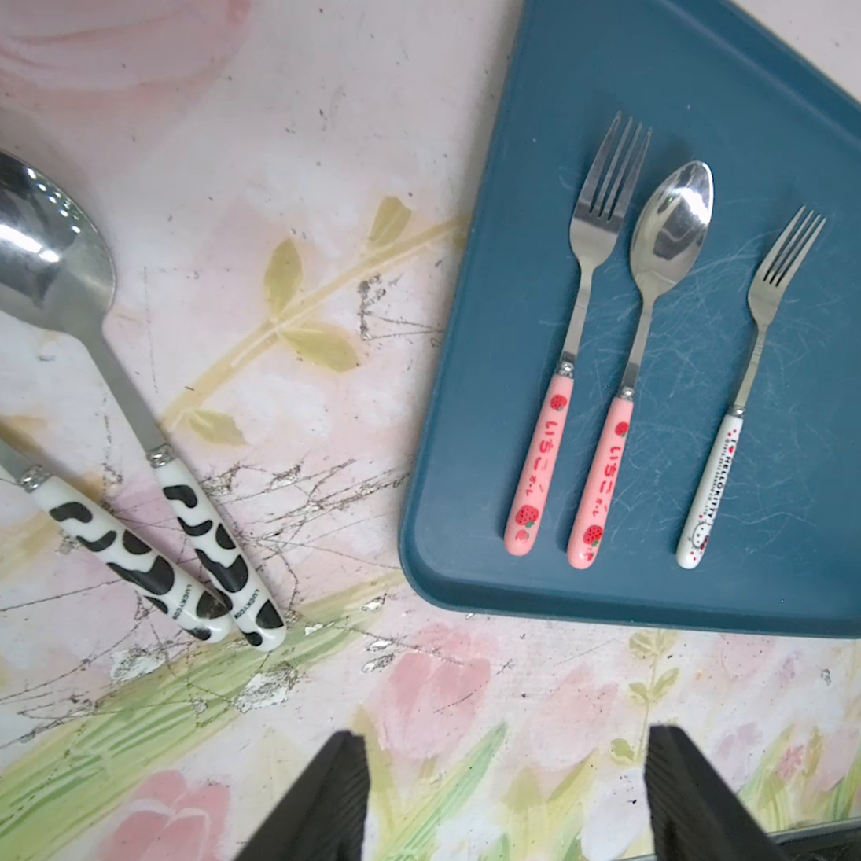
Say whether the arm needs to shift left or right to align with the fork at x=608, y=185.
right
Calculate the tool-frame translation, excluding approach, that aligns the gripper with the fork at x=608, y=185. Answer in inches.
2 inches to the right, 3 inches up
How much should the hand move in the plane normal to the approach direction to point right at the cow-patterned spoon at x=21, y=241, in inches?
6 inches to the left, 3 inches up
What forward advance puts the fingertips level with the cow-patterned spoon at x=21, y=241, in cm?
10 centimeters
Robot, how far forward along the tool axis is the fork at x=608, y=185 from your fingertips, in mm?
189 millimeters
